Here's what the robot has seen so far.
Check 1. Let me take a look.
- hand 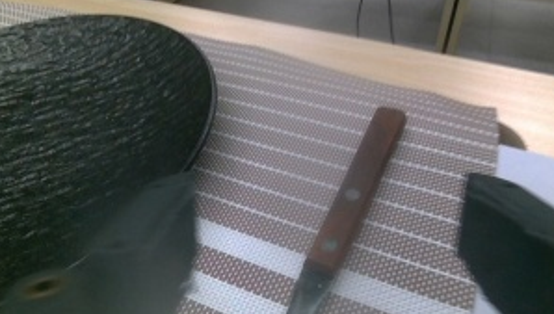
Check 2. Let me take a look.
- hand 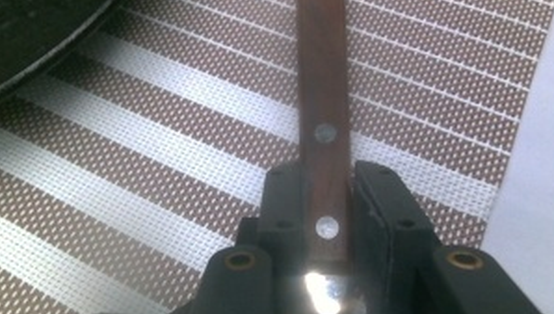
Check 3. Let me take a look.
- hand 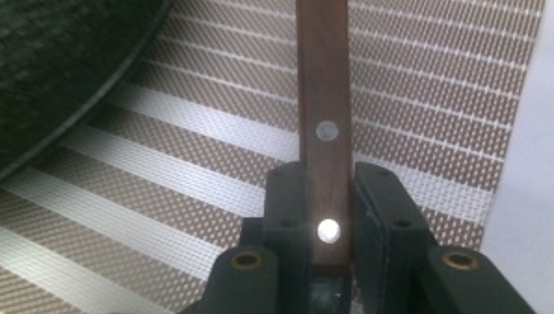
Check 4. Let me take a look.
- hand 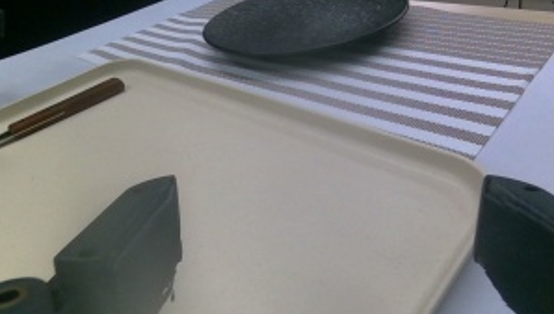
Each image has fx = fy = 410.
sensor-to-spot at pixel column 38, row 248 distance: 9 inches
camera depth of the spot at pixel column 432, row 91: 11 inches
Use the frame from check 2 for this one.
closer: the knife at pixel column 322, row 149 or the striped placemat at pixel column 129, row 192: The knife
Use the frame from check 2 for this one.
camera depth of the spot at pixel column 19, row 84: 4 inches
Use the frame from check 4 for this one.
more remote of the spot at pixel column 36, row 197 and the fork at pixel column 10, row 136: The fork at pixel column 10, row 136
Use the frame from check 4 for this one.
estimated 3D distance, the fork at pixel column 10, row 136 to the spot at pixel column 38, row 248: 6 inches
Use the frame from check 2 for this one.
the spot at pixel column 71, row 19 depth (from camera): 5 inches
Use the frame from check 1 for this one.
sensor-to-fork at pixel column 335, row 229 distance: 6 inches
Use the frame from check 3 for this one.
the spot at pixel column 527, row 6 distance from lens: 6 inches
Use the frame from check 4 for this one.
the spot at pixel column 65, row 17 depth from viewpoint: 32 inches
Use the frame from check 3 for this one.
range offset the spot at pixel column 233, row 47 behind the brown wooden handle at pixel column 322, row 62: 3 inches
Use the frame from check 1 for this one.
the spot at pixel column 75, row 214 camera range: 7 inches
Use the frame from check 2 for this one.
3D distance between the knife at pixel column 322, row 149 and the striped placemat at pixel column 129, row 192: 2 inches
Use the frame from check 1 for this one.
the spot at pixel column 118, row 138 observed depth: 8 inches
